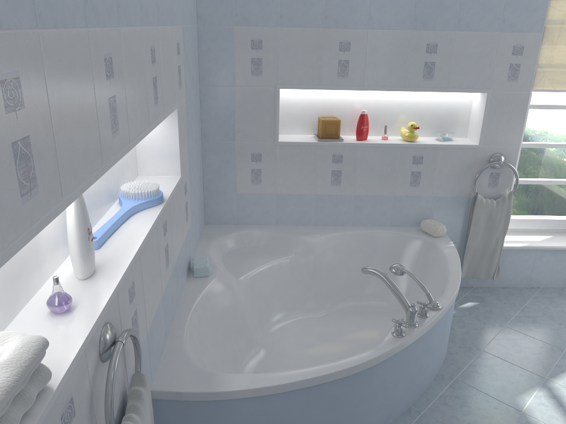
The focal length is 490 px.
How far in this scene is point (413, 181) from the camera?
3.13 meters

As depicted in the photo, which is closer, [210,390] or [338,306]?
[210,390]

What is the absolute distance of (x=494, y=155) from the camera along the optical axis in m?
3.07

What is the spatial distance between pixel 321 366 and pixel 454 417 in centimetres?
82

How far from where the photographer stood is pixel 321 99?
3116 millimetres

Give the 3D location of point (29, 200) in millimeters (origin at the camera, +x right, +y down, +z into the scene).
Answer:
(-441, -20, 851)

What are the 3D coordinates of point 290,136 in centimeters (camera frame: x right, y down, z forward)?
(5, -48, 315)

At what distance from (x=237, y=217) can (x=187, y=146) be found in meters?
0.83

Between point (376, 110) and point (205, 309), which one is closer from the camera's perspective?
point (205, 309)

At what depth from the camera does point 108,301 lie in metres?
1.26

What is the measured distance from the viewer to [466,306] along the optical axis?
3.18m

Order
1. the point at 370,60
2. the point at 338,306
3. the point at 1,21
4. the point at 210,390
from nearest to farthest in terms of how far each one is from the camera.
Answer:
1. the point at 1,21
2. the point at 210,390
3. the point at 370,60
4. the point at 338,306

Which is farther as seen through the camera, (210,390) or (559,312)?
(559,312)

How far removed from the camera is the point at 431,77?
2.90m

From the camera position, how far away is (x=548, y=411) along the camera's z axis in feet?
7.60

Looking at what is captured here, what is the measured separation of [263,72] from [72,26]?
6.27ft

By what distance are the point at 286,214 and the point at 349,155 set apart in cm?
55

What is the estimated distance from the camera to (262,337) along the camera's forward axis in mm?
2735

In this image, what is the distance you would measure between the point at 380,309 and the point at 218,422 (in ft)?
5.00

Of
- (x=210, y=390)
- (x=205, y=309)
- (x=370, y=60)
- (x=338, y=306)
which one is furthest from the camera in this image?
(x=338, y=306)

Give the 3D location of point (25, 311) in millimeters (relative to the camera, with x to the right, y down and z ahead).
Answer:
(-635, 246, 1208)

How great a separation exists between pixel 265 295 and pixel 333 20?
5.32 ft

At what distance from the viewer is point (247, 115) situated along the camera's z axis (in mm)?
2951
